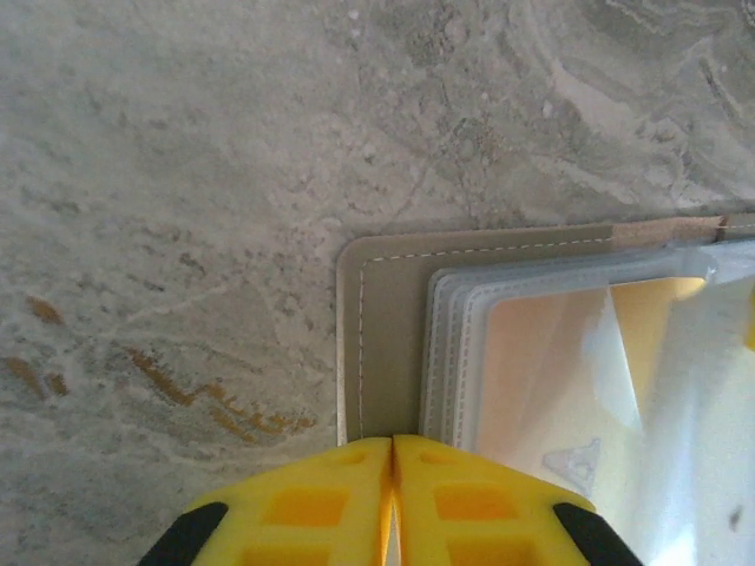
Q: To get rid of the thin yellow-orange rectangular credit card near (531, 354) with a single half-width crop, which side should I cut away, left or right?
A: Right
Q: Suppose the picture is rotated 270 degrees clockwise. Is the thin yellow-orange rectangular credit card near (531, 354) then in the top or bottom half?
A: Top
